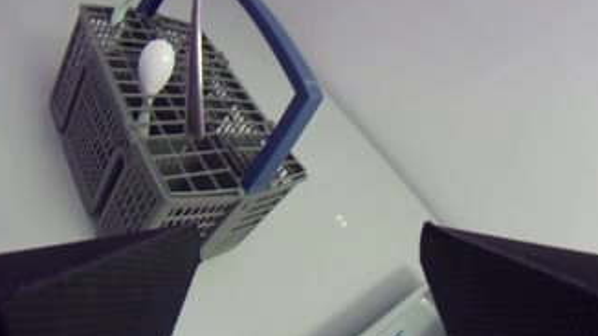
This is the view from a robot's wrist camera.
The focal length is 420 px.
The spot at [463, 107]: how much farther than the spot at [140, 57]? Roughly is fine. 0.42 m
